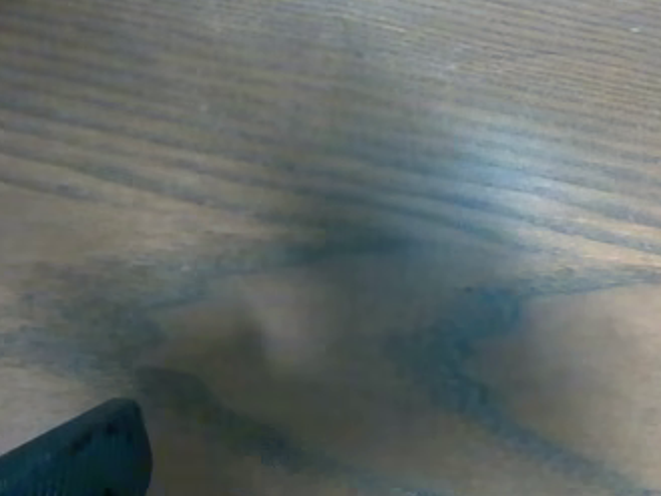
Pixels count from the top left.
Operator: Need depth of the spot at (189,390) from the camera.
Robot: It's roughly 18.5 centimetres from the lens.
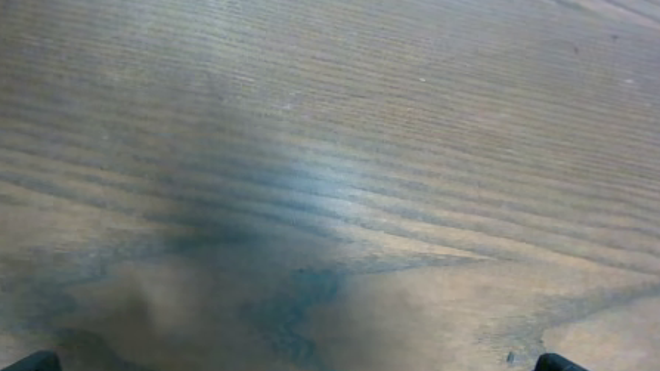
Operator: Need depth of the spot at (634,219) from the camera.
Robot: It's roughly 26.6 centimetres from the lens.
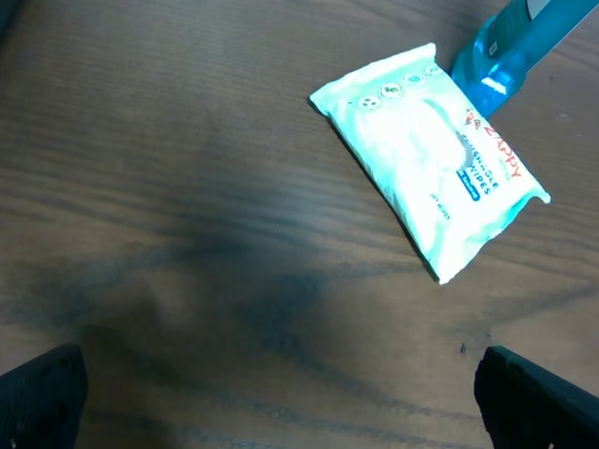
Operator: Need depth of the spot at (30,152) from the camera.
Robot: It's roughly 18.7 centimetres from the lens.
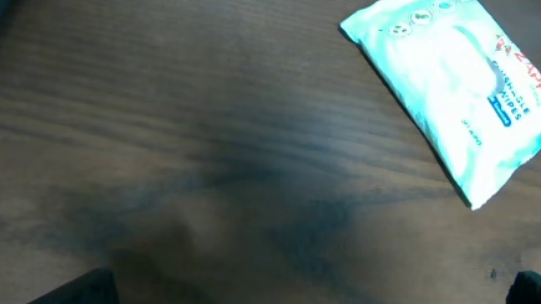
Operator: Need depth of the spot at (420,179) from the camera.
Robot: It's roughly 21.1 centimetres from the lens.
